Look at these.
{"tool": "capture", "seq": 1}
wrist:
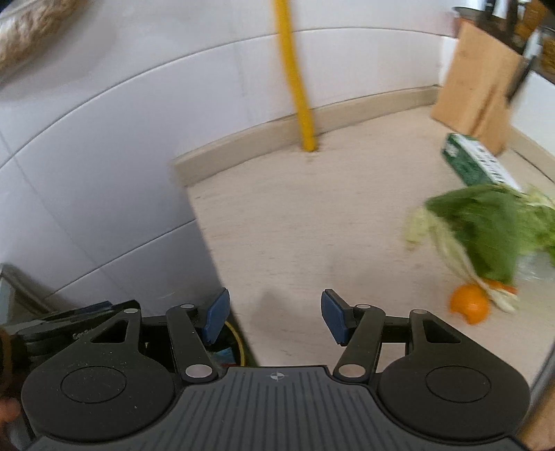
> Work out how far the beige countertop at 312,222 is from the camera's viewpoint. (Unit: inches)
10.6 inches.
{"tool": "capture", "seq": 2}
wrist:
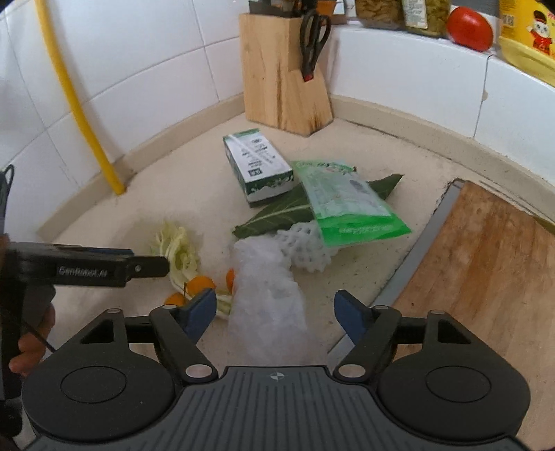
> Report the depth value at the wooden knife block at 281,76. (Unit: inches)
13.2 inches.
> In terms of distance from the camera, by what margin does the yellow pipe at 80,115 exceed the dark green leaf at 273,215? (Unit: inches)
2.0 inches.
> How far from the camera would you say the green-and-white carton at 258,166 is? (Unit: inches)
11.1 inches.
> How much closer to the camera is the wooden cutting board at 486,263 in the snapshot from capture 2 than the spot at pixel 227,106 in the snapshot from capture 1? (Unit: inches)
5.4 inches.
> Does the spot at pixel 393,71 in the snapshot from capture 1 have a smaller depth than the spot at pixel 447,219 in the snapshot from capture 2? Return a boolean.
False
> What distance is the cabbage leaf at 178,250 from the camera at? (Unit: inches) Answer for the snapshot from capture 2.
9.3 inches.
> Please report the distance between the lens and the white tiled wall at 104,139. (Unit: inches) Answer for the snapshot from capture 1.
10.1 inches.
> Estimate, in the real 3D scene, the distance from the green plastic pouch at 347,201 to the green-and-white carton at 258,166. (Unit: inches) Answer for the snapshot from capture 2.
4.7 inches.
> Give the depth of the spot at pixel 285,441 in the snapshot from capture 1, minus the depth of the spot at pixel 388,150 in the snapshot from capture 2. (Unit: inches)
-11.9 inches.
